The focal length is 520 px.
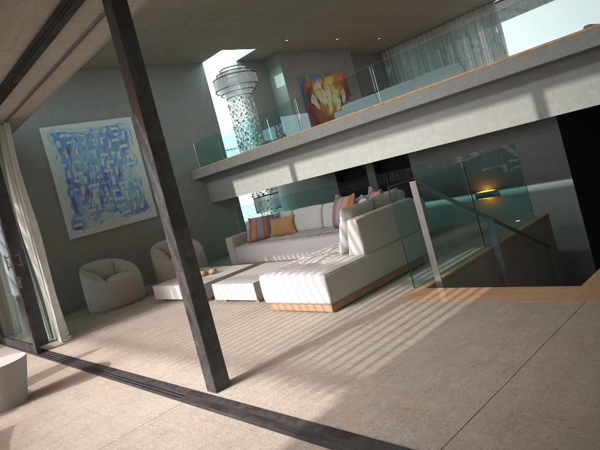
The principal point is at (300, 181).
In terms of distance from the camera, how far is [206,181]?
11.2 metres

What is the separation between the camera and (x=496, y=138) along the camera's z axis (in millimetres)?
8061

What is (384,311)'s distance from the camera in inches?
172

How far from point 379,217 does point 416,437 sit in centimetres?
303

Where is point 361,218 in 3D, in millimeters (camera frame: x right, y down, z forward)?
(604, 363, 5112)

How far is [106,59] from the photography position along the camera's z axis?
9632 mm

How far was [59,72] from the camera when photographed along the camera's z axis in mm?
5331

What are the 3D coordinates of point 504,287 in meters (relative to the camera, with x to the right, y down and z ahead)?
(1.64, 0.85, 4.15)

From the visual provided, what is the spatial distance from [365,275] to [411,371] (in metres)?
1.93

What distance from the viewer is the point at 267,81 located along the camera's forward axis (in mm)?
12830

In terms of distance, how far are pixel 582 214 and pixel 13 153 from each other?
7827 millimetres

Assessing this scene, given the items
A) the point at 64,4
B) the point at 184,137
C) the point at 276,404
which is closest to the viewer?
the point at 276,404

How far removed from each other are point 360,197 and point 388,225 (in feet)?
6.45

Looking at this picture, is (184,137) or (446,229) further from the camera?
(184,137)

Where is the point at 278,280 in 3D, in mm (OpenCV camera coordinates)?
(-218, 981, 5141)

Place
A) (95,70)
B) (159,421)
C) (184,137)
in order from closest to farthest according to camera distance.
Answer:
1. (159,421)
2. (95,70)
3. (184,137)

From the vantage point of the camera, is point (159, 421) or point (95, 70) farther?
point (95, 70)

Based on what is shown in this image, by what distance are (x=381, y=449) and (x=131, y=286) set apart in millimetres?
6685

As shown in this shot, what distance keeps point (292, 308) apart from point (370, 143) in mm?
3375

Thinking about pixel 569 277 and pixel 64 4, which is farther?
pixel 569 277

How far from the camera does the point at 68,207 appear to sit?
9236mm

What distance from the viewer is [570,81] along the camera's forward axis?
220 inches

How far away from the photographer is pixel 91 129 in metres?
9.72
